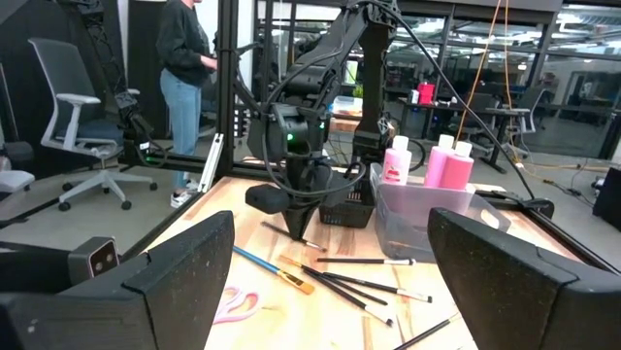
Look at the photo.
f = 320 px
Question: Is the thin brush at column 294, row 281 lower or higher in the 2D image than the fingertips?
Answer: Lower.

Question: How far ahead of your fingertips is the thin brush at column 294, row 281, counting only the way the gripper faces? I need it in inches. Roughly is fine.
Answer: About 10 inches.

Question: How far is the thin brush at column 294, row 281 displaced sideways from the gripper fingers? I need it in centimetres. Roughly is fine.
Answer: Left: 3 centimetres.

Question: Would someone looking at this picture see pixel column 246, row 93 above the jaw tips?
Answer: Yes.

